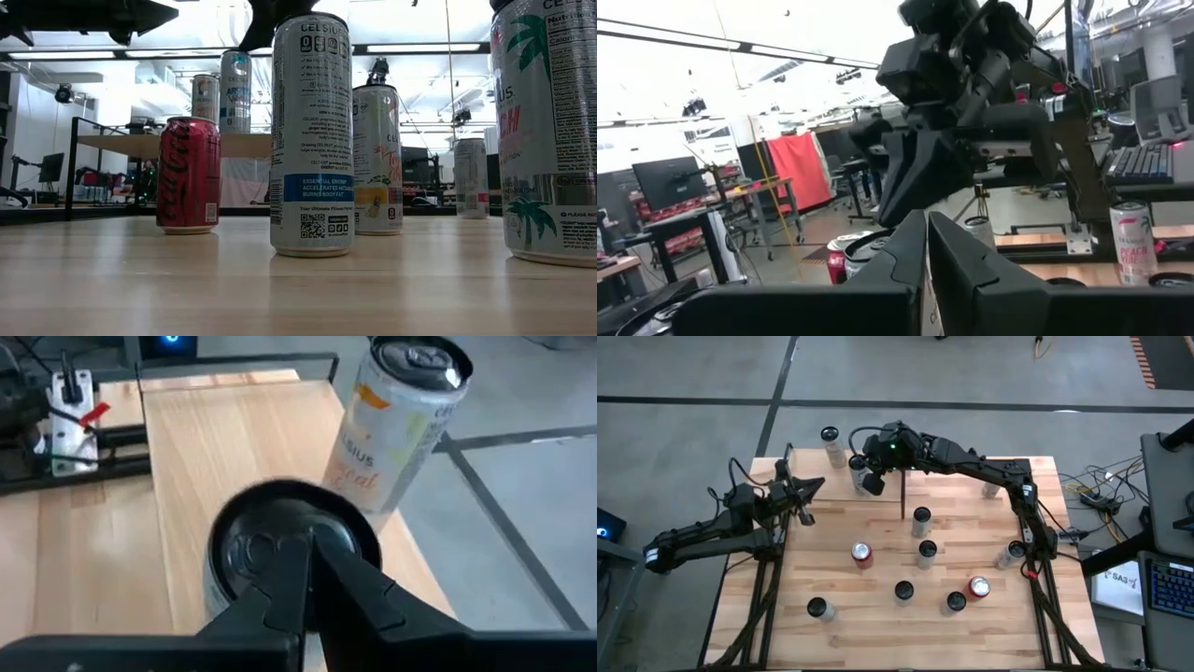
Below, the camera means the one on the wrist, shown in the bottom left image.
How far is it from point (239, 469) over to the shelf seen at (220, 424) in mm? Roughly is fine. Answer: The shelf seen at (220, 424) lies at a distance from point (239, 469) of about 56 mm.
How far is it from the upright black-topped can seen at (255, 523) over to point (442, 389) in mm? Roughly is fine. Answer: Point (442, 389) lies at a distance from the upright black-topped can seen at (255, 523) of about 126 mm.
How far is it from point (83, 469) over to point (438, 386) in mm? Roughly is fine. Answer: Point (438, 386) lies at a distance from point (83, 469) of about 416 mm.
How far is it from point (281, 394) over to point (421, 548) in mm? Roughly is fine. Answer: Point (421, 548) lies at a distance from point (281, 394) of about 1248 mm.
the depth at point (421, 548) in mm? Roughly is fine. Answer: Point (421, 548) sits 1522 mm from the camera.
